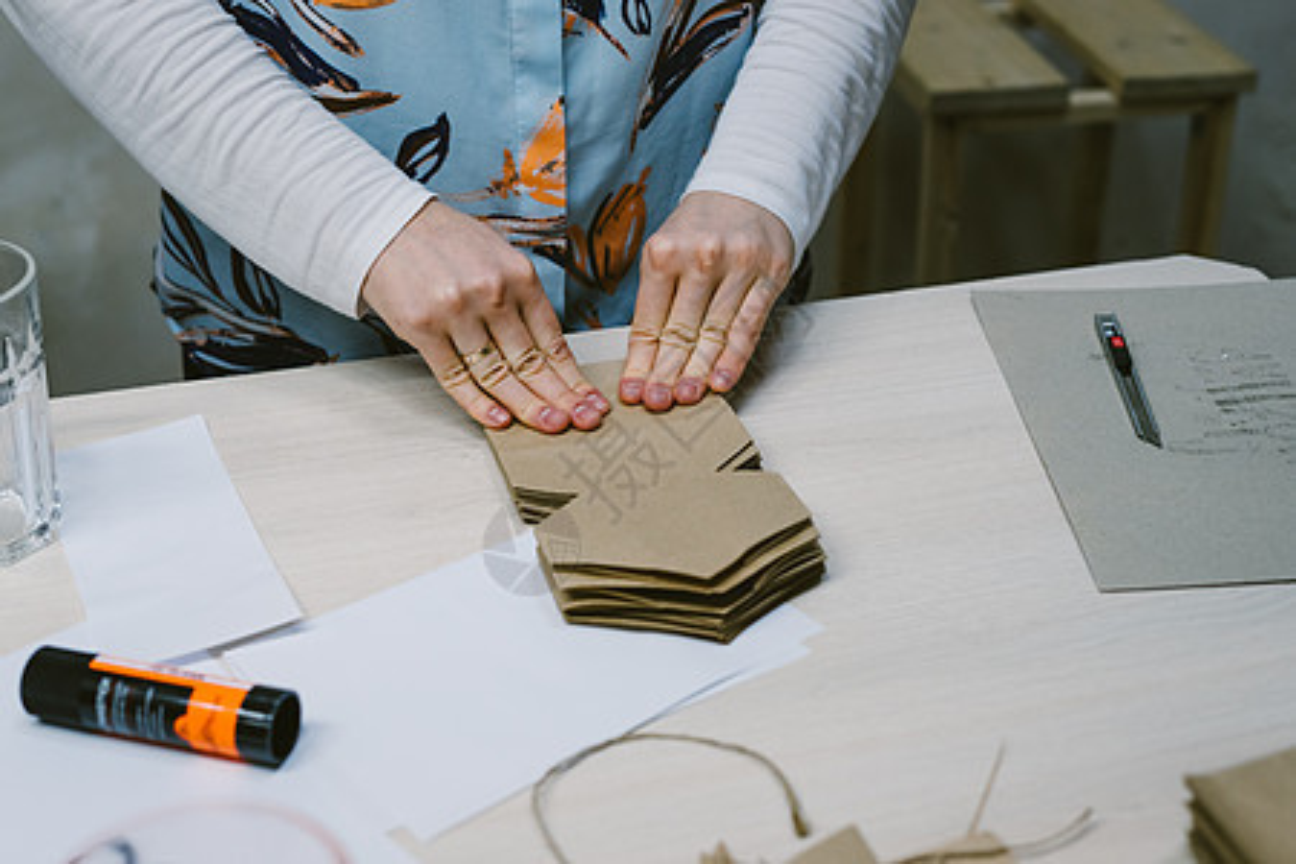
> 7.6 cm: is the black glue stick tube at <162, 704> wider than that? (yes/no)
No.
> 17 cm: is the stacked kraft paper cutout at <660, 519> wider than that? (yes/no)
No.
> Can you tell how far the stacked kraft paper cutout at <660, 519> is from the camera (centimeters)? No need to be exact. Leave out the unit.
108
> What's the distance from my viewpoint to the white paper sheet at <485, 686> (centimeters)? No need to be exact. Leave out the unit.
103
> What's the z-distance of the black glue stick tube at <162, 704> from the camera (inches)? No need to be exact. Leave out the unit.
39
